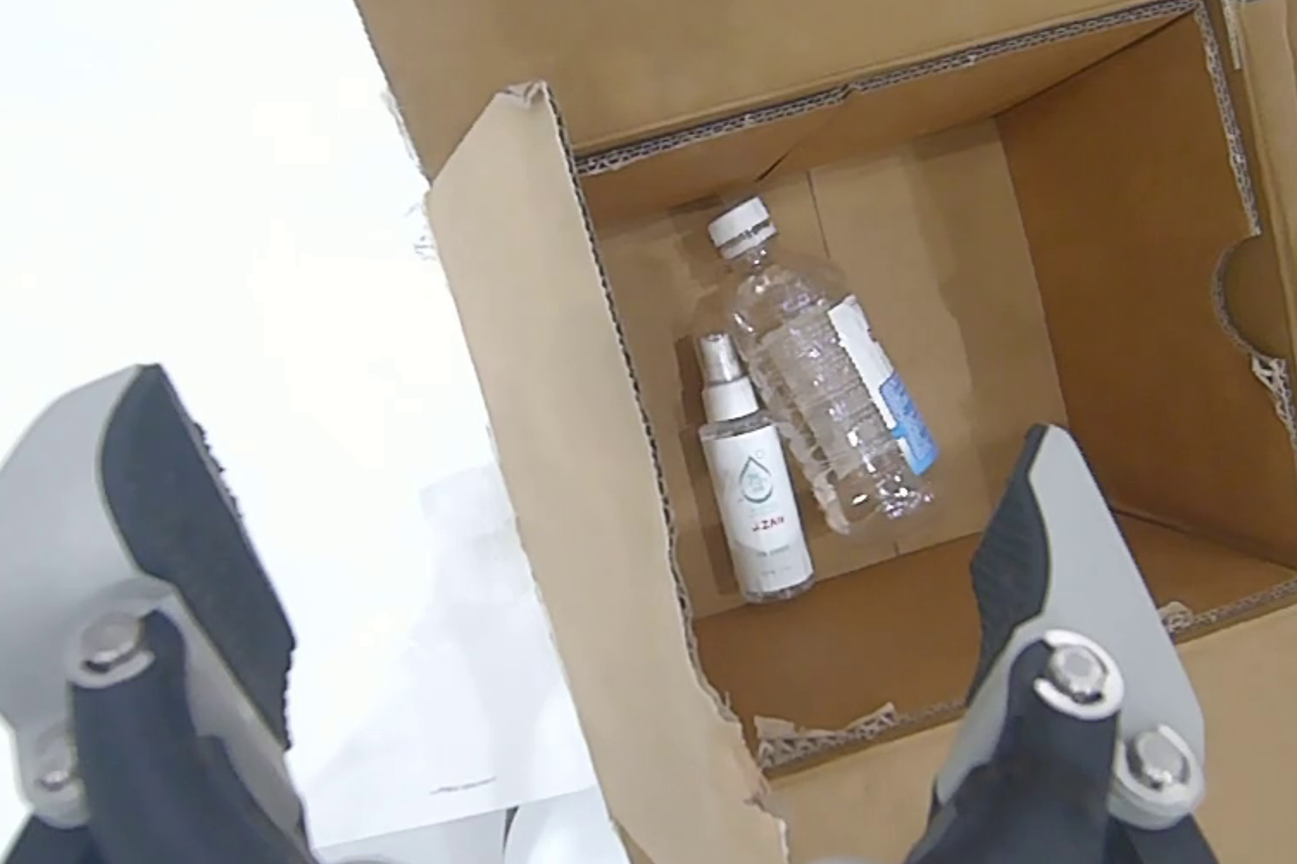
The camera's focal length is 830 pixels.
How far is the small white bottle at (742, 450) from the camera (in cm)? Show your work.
Real size ≈ 14.0 cm
Edge pixels: (712, 332), (782, 599)
Size in pixels = √((782 - 712)² + (599 - 332)²) = 276 px
Depth = focal length × real size / size in pixels = 830 × 14.0 / 276 = 42.1 cm
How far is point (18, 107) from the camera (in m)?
0.41
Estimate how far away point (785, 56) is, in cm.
27.4
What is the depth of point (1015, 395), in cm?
45.6
